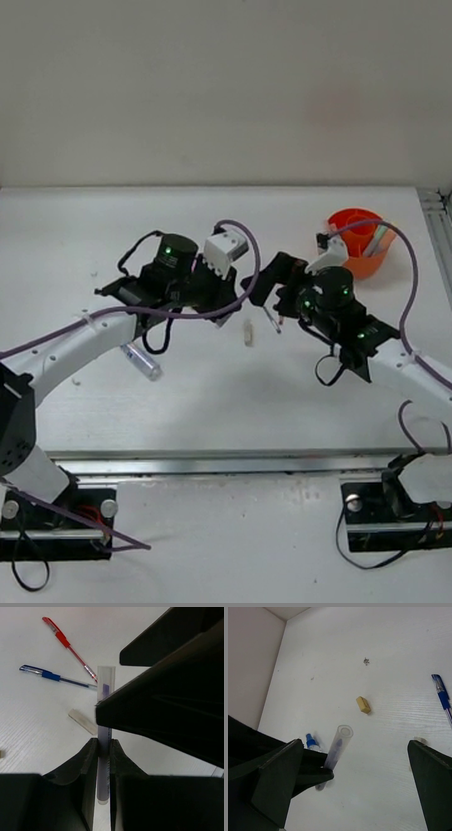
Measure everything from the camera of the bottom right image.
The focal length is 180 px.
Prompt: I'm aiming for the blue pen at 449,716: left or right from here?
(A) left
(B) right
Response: (B)

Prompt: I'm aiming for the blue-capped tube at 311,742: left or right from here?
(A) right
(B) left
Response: (B)

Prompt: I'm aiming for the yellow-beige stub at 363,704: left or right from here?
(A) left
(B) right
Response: (B)

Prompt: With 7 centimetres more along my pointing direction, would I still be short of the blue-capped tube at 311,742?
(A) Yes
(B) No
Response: (A)

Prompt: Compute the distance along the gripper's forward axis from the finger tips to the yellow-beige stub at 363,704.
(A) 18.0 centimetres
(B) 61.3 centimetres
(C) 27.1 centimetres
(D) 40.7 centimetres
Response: (A)

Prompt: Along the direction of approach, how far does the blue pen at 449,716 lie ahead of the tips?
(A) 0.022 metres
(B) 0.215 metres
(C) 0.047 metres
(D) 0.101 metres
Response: (D)

